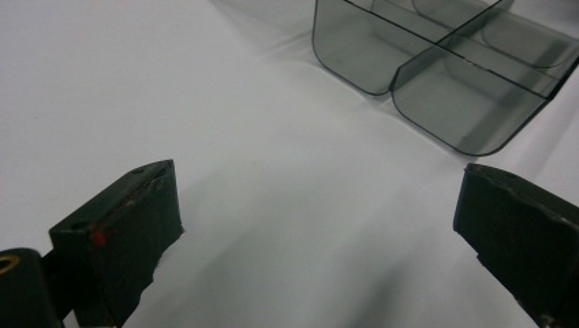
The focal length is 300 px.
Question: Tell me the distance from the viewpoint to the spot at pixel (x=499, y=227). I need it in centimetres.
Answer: 7.5 cm.

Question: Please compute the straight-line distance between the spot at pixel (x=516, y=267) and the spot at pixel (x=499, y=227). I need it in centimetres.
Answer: 1.0 cm.

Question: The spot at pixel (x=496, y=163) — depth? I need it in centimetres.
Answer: 15.3 cm.

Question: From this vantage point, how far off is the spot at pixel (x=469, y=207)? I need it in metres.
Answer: 0.085 m.

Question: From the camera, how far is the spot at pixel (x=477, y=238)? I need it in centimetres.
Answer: 8.3 cm.

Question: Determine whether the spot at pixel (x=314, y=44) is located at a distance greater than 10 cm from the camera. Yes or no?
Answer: Yes.

